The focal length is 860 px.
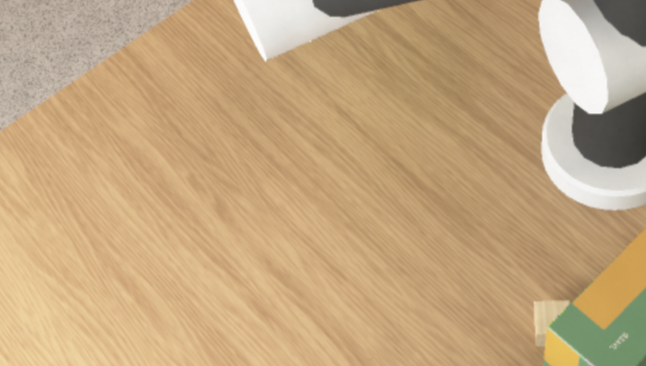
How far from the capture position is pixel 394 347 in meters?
0.811

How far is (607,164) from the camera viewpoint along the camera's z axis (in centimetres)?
82.2

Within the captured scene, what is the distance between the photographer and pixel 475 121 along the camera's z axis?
3.038ft

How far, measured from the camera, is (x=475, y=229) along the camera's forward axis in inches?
33.79

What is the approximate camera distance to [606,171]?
82.4 centimetres

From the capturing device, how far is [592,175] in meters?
0.824

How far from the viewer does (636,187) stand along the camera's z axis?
0.808m

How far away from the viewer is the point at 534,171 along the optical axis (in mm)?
879

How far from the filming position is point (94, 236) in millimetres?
944
